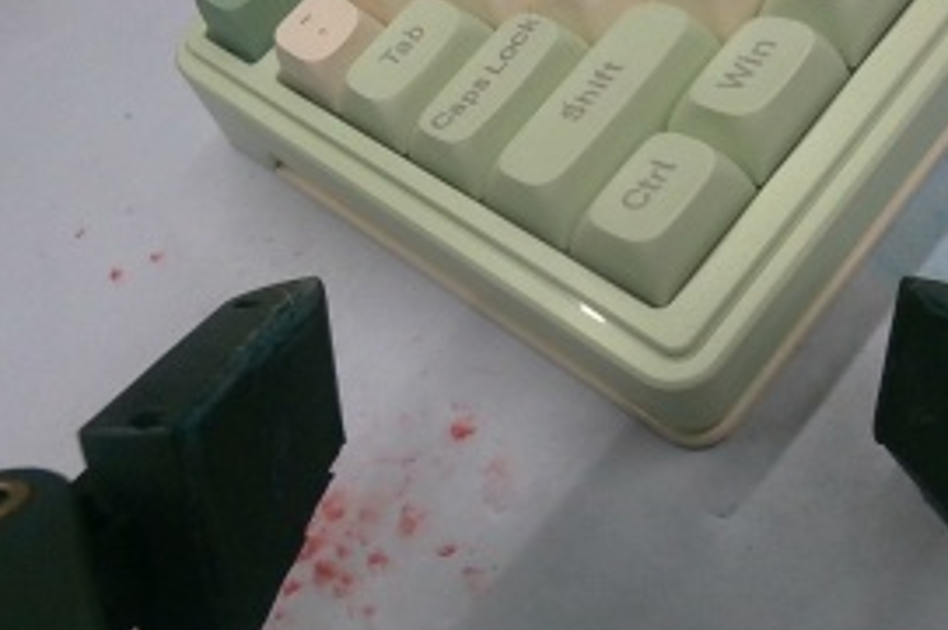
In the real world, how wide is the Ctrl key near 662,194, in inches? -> The Ctrl key near 662,194: about 0.8 inches.
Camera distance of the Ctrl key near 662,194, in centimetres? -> 10.4 centimetres, roughly.
